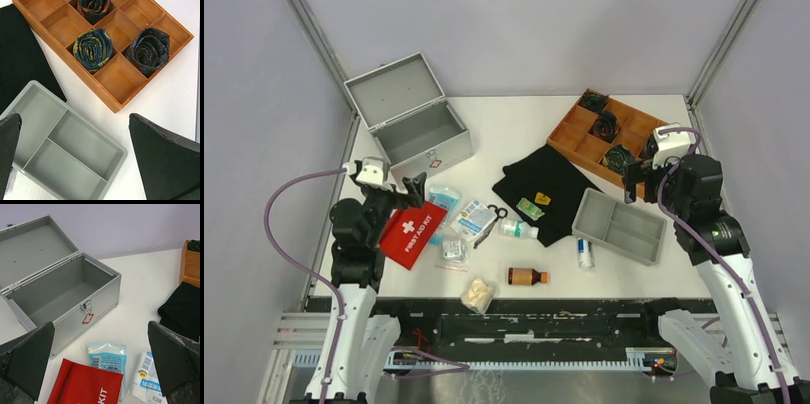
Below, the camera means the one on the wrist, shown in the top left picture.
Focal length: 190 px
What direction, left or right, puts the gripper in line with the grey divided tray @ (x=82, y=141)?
right
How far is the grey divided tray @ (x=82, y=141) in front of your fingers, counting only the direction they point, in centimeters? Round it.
9 centimeters
